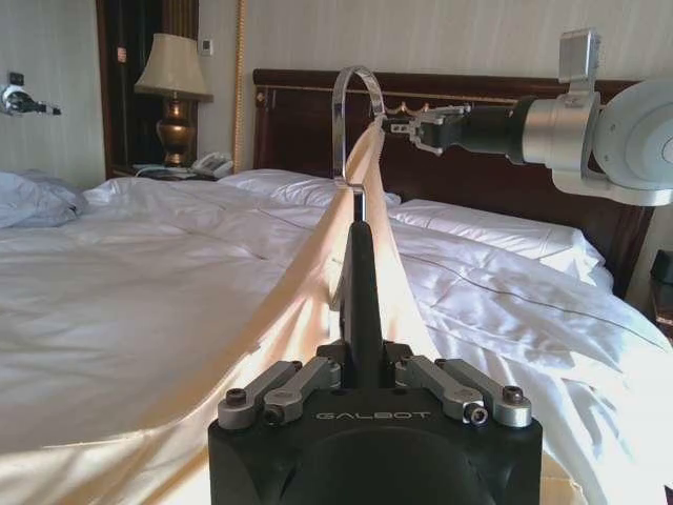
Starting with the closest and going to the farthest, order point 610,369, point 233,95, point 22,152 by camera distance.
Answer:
1. point 610,369
2. point 233,95
3. point 22,152

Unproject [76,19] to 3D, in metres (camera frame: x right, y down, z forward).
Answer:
(-1.937, -1.755, 3.033)

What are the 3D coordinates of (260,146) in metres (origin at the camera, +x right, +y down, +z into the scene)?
(-0.448, -0.633, 2.370)

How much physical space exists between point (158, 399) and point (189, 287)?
33.6 centimetres

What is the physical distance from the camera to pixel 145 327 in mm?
663

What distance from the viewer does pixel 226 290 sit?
2.697ft

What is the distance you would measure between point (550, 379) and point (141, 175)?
220.4cm

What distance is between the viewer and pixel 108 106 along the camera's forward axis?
3.296m

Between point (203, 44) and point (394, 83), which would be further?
point (203, 44)

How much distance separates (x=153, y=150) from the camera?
343.3cm

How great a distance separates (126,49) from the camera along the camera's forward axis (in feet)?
10.596

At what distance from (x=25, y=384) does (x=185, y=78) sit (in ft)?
7.284

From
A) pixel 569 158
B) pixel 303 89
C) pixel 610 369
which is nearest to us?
pixel 569 158

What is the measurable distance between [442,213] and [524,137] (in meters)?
1.146

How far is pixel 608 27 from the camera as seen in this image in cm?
145.5

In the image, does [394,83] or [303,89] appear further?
[303,89]

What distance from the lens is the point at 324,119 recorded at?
2128 millimetres

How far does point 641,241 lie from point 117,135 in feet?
11.844

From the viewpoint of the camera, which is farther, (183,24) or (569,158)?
(183,24)

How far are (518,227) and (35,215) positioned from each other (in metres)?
1.471

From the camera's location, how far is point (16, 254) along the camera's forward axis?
90.2 cm

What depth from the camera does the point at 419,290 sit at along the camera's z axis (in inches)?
34.00

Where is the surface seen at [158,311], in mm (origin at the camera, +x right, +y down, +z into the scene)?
(-311, 95, 712)
